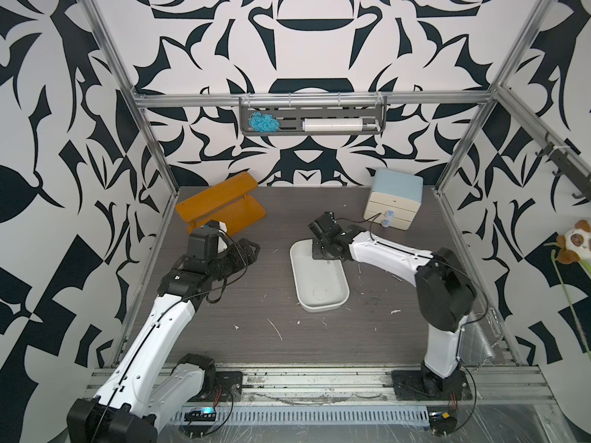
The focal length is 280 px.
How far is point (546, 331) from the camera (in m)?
0.751
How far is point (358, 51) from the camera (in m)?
0.842
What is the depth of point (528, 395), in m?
0.743
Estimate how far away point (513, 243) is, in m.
0.865
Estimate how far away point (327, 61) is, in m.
0.867
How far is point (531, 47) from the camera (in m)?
0.801
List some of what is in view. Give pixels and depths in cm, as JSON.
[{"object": "left controller board with led", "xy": [201, 414], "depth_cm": 73.2}, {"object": "white roll on rack", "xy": [309, 124], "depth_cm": 91.1}, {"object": "right controller board", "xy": [441, 424], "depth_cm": 71.7}, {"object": "black hook rail", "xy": [586, 187], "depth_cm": 60.0}, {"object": "aluminium frame base rail", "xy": [515, 387], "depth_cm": 76.4}, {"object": "brown white plush toy", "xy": [577, 243], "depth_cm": 61.0}]
